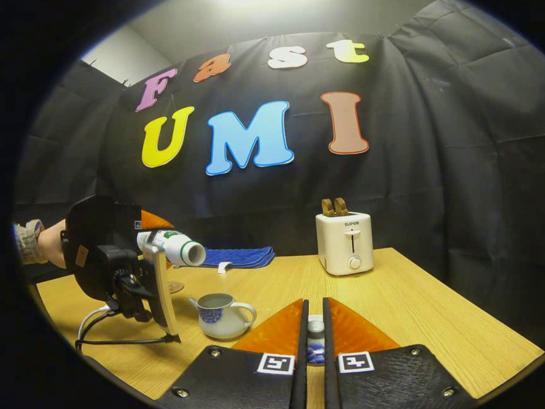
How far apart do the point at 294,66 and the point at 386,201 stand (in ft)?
2.76

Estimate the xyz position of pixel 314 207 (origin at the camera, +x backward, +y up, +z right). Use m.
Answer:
(-0.727, -0.013, 0.154)

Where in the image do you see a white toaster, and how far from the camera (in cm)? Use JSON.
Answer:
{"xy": [344, 244], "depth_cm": 44.7}

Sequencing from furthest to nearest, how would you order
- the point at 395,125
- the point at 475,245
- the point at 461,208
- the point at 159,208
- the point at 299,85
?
the point at 159,208
the point at 299,85
the point at 395,125
the point at 461,208
the point at 475,245

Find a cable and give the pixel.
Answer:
(113, 341)

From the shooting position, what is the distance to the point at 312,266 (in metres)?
0.58

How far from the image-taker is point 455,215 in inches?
17.14

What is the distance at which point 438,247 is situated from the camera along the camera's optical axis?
0.48 m

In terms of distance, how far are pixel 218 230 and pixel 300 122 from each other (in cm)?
58.8

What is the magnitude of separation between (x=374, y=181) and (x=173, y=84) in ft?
4.32

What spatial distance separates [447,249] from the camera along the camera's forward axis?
1.480 ft

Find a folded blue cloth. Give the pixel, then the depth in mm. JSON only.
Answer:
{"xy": [239, 257], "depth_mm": 671}

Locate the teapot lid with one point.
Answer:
[314, 345]

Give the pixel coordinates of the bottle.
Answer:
(175, 248)

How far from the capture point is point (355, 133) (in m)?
0.69

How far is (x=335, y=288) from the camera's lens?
384 mm

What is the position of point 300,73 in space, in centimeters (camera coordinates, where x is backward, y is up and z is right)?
(-75.7, 69.8, 9.5)

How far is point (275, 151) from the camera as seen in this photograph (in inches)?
29.41

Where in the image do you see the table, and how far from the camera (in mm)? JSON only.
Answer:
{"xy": [422, 317], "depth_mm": 187}

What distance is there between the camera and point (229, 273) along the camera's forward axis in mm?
582

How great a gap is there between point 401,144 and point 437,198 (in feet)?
0.90

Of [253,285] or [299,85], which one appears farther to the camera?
[299,85]

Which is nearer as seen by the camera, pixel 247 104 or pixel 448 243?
pixel 448 243
